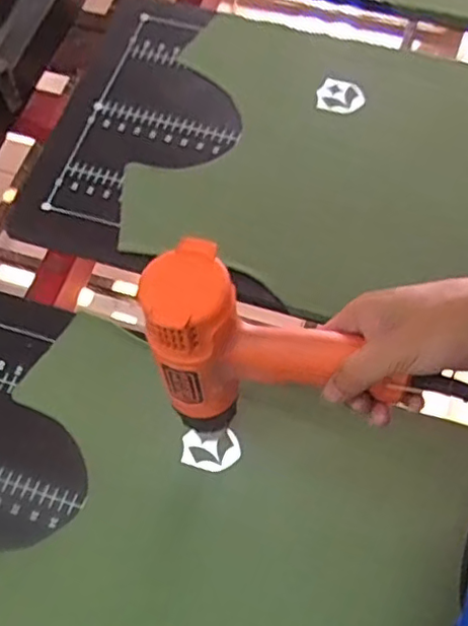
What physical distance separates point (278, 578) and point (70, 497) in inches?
8.30

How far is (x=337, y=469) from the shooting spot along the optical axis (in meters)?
0.593

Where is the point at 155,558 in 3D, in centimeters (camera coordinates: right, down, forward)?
(-7.3, 22.7, 53.6)

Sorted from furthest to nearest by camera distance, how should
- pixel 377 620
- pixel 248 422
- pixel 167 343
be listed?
pixel 248 422 → pixel 377 620 → pixel 167 343

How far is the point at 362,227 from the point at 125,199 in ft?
0.885

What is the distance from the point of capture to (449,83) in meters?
0.841

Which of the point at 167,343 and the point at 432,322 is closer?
the point at 432,322

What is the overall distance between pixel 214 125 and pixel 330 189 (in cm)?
16.4

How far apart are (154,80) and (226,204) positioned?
20.3 centimetres

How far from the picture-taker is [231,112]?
0.829 metres

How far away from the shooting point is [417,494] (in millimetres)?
575

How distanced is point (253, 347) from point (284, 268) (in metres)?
0.299

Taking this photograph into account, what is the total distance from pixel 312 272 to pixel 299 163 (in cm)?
14.7

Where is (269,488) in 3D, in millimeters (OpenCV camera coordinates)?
(34, 171, 579)

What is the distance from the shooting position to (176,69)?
86.1 centimetres

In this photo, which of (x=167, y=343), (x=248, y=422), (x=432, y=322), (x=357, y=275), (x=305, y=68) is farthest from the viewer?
(x=305, y=68)

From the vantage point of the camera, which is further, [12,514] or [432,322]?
[12,514]

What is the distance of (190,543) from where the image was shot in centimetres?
54.5

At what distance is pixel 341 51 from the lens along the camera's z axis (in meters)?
0.880

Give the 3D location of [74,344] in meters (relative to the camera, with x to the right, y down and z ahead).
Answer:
(-0.292, 0.066, 1.136)

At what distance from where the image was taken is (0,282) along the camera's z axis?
63.73 inches

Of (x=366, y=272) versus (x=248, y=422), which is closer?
(x=248, y=422)

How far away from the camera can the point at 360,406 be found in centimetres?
41.8
